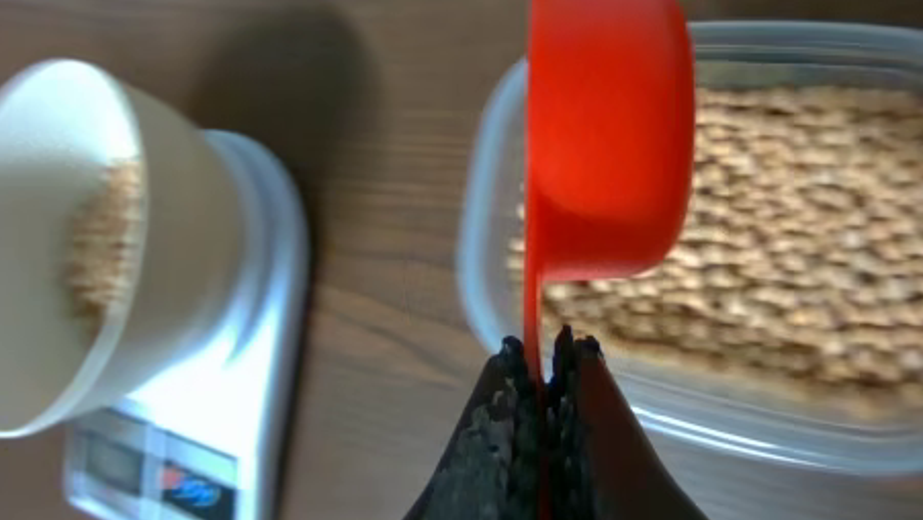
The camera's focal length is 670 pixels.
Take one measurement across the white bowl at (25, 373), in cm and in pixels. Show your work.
True span: about 13.9 cm
Edge pixels: (49, 424), (120, 85)
Span in the image = sqrt((120 - 49)^2 + (424 - 85)^2) = 346 px
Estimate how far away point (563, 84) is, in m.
0.098
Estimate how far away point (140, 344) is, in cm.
27.0
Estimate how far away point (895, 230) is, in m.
0.184
